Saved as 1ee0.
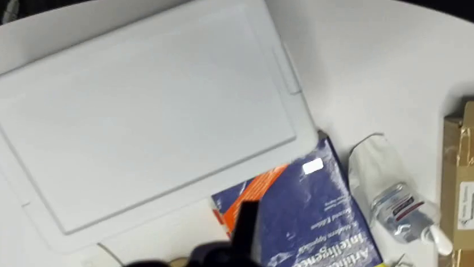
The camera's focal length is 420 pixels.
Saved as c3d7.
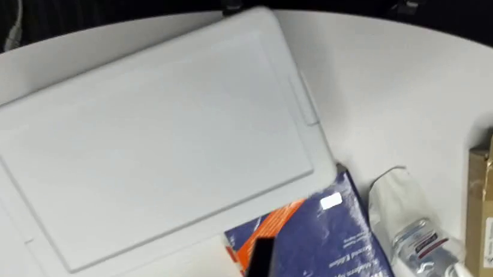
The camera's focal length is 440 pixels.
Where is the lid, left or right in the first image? left
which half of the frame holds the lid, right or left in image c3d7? left
